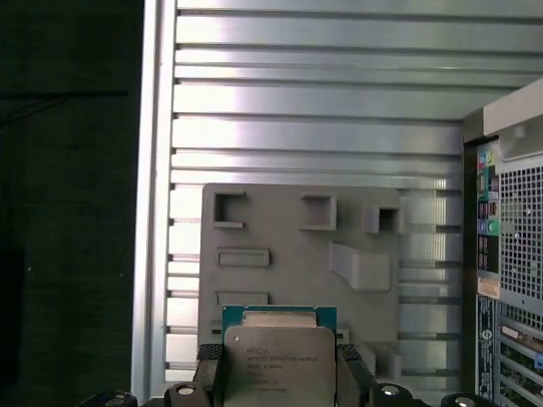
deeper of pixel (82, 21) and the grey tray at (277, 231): pixel (82, 21)
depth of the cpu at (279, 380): 0.15 m
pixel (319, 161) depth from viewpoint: 0.45 m
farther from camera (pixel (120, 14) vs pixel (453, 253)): pixel (120, 14)
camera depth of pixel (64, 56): 1.26 m
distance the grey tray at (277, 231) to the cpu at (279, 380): 0.29 m
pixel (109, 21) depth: 1.27 m
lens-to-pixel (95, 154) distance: 1.25 m
